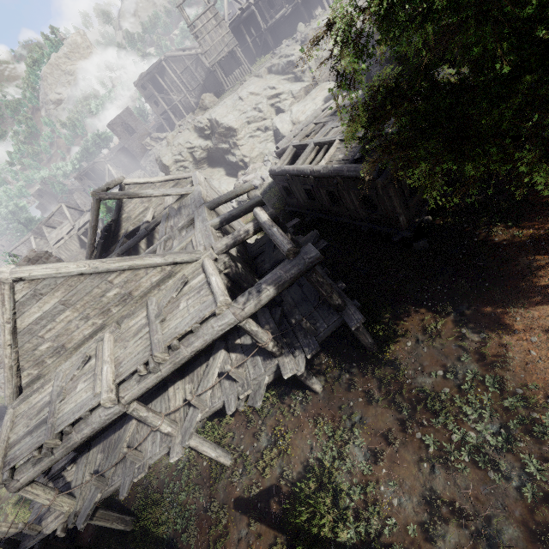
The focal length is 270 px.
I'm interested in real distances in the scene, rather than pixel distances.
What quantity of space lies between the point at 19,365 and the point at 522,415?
14.7m

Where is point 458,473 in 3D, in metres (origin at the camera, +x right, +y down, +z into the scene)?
(4.46, 4.82, 6.66)

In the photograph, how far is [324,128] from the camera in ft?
52.4

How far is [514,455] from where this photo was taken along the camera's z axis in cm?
626

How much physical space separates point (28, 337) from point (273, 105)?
86.5ft

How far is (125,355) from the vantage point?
824 cm

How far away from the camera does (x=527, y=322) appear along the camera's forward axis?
7.68 meters

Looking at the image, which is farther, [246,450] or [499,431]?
[246,450]

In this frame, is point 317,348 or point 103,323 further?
point 103,323

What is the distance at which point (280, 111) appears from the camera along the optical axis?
85.9ft

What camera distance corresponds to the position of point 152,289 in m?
9.08

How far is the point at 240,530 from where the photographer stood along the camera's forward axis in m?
8.59

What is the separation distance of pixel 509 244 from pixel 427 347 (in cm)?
454

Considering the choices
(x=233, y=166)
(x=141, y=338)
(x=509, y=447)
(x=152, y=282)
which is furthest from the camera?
(x=233, y=166)

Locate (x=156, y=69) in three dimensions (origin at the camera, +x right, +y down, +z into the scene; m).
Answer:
(-19.16, -33.38, 44.59)

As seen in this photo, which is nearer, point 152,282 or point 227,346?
point 152,282

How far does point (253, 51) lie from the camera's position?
113 ft

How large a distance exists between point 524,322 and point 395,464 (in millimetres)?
5370

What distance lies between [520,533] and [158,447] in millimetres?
9360

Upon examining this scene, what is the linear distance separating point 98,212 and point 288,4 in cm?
3410

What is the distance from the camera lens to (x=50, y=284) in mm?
8078

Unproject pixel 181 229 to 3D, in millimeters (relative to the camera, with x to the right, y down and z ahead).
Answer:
(-4347, -2103, 12820)

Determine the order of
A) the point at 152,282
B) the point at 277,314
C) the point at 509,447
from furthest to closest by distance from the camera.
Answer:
the point at 277,314 → the point at 152,282 → the point at 509,447
